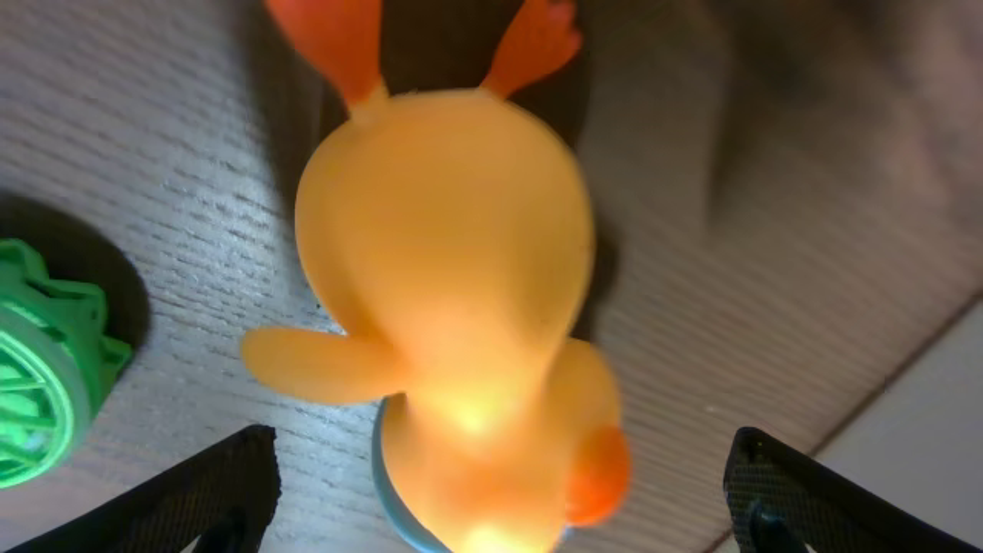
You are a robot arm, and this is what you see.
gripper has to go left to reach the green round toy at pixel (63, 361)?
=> yep
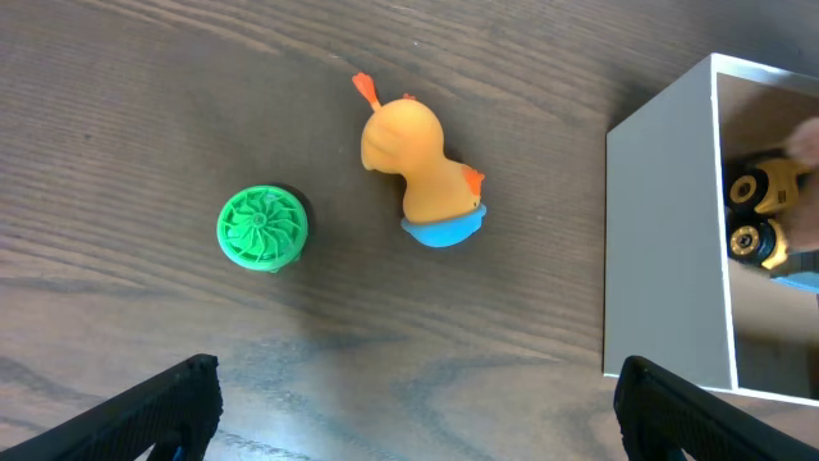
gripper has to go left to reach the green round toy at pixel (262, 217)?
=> yep
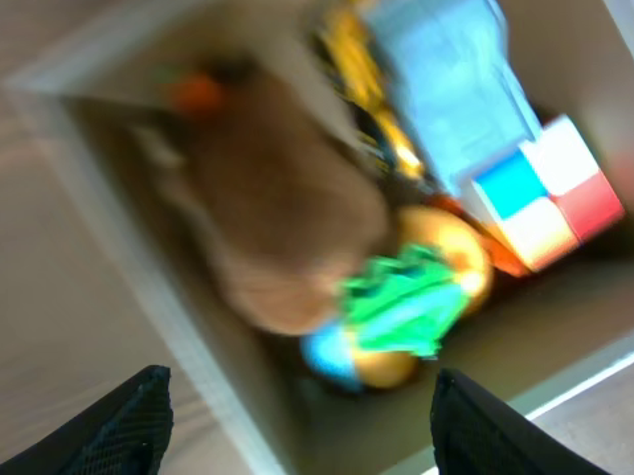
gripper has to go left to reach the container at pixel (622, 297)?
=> nope
